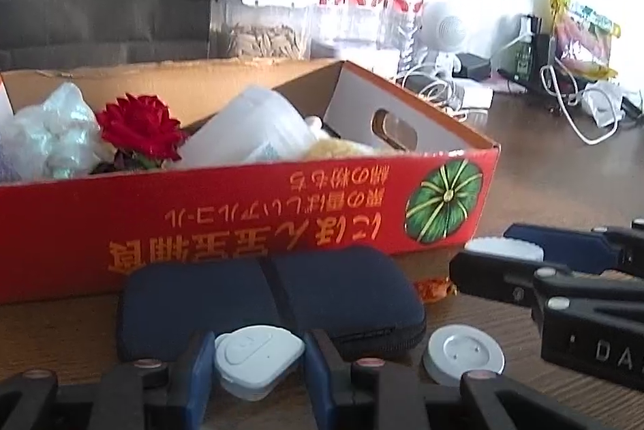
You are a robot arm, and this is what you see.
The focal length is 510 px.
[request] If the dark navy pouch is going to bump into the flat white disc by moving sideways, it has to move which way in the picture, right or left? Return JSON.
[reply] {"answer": "right"}
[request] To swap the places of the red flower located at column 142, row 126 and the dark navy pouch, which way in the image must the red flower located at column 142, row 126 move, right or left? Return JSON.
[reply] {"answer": "right"}
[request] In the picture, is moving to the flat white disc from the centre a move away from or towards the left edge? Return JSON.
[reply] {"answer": "away from"}
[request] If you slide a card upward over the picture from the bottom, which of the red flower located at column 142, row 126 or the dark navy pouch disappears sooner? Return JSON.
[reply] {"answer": "the dark navy pouch"}
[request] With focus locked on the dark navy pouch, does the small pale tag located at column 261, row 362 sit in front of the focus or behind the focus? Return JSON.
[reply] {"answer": "in front of the focus"}
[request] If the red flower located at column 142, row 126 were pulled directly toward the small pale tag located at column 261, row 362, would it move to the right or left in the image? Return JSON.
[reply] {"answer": "right"}
